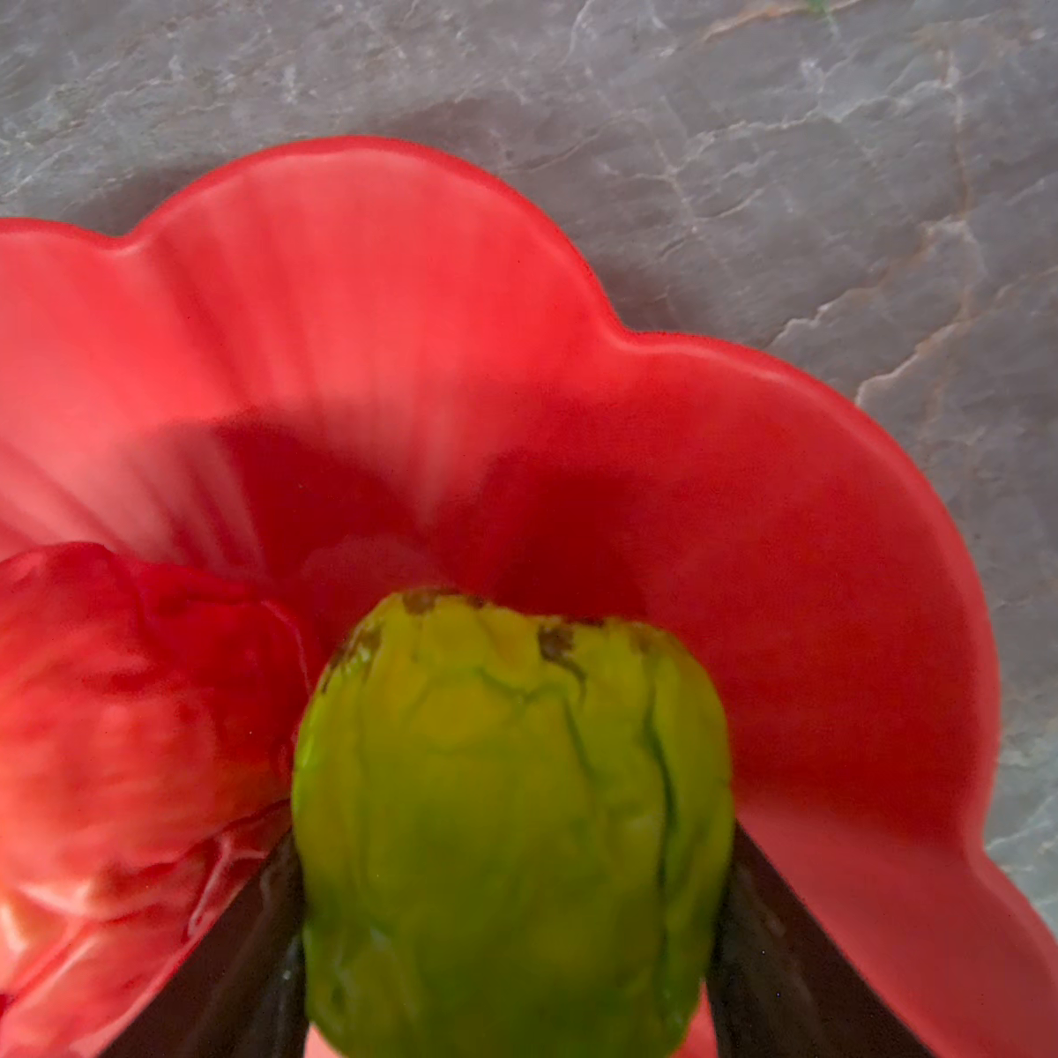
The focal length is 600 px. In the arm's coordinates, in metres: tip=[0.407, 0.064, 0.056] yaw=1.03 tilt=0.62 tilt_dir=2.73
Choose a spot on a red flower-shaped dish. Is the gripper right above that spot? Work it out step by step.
Red flower-shaped dish: pixel (351, 302)
Where the gripper would land: (494, 854)
Offset right in the image ≈ -0.028 m
Offset up in the image ≈ 0.092 m
Image right, in the arm's axes = (cos(yaw), sin(yaw)) = (cos(1.03), sin(1.03)) = (0.515, 0.857)
Image up, in the arm's axes = (-sin(yaw), cos(yaw)) = (-0.857, 0.515)
Move = offset right · image right + offset up · image up = -0.028 · (0.515, 0.857) + 0.092 · (-0.857, 0.515) = (-0.093, 0.023) m
New position = tip + move = (0.407, 0.064) + (-0.093, 0.023) = (0.314, 0.087) m
Length of the move = √((-0.093)² + 0.023²) = 0.096 m
Lined up (within 0.02 m)? 0.096 ≥ 0.02, so no
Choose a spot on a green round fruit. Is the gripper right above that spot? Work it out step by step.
Green round fruit: pixel (512, 805)
Where the gripper would land: (494, 854)
Offset right in the image ≈ 0.004 m
Offset up in the image ≈ 0.014 m
Image right, in the arm's axes = (cos(yaw), sin(yaw)) = (cos(1.03), sin(1.03)) = (0.515, 0.857)
Image up, in the arm's axes = (-sin(yaw), cos(yaw)) = (-0.857, 0.515)
Move = offset right · image right + offset up · image up = 0.004 · (0.515, 0.857) + 0.014 · (-0.857, 0.515) = (-0.010, 0.011) m
New position = tip + move = (0.407, 0.064) + (-0.010, 0.011) = (0.397, 0.075) m
Length of the move = √((-0.010)² + 0.011²) = 0.015 m
Lined up (within 0.02 m)? 0.015 < 0.02, so yes
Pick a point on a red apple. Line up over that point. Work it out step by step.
Red apple: pixel (58, 778)
Where the gripper would land: (494, 854)
Offset right in the image ≈ -0.053 m
Offset up in the image ≈ 0.016 m
Image right, in the arm's axes = (cos(yaw), sin(yaw)) = (cos(1.03), sin(1.03)) = (0.515, 0.857)
Image up, in the arm's axes = (-sin(yaw), cos(yaw)) = (-0.857, 0.515)
Move = offset right · image right + offset up · image up = -0.053 · (0.515, 0.857) + 0.016 · (-0.857, 0.515) = (-0.041, -0.037) m
New position = tip + move = (0.407, 0.064) + (-0.041, -0.037) = (0.366, 0.027) m
Length of the move = √((-0.041)² + (-0.037)²) = 0.055 m
Lined up already (within 0.02 m)? 0.055 ≥ 0.02, so no
